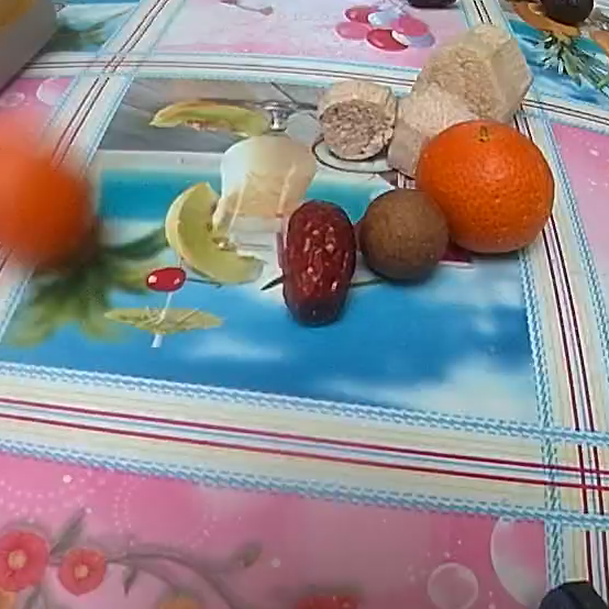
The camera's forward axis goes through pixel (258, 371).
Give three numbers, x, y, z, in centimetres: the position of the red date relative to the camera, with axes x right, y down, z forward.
[1.5, -3.5, 14.3]
